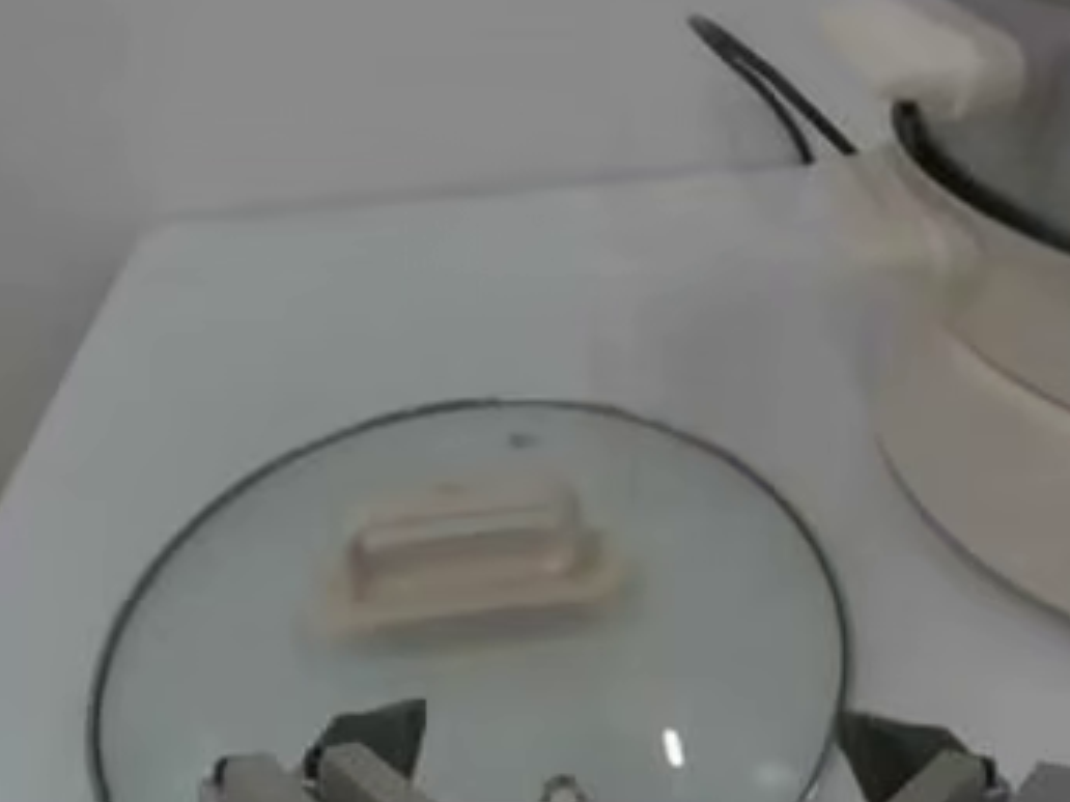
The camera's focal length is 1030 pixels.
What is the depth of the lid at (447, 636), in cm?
38.0
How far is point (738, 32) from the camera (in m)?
0.622
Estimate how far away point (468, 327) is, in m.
0.548
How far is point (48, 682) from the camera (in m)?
0.376
